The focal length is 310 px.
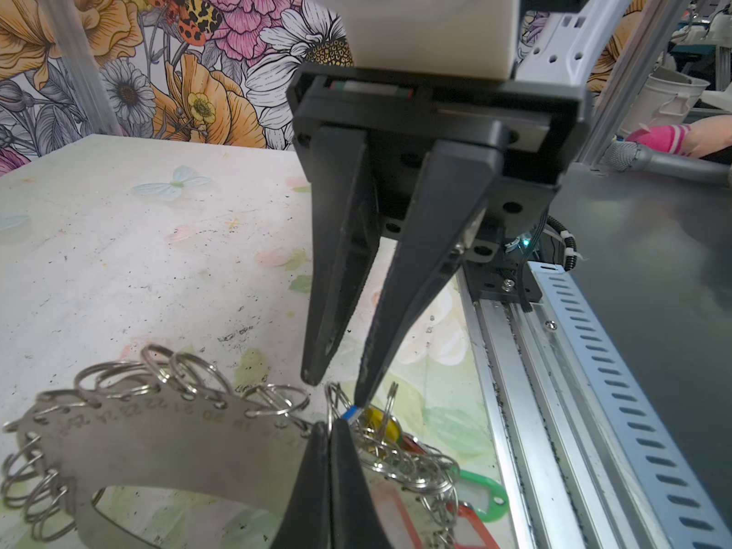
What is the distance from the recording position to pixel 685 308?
1.188 ft

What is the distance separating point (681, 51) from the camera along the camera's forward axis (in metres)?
0.862

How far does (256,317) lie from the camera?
0.288 m

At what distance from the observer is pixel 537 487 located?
0.221m

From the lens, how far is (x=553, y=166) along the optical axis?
0.108m

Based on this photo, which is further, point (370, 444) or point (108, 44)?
point (108, 44)

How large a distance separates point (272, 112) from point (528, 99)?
63.8 cm

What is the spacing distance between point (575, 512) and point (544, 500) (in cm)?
1.8

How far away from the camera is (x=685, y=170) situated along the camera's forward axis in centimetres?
57.6

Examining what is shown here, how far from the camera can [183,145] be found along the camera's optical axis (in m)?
0.566

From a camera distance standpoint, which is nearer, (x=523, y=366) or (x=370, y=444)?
(x=370, y=444)

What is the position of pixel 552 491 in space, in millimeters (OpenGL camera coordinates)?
(119, -131, -220)

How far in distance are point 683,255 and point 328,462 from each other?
0.537 metres

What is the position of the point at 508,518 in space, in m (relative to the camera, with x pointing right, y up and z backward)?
(0.085, -0.139, -0.205)

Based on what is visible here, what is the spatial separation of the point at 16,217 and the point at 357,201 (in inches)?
21.11

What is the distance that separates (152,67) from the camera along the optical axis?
1.881 feet

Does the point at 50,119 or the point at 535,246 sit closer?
the point at 535,246
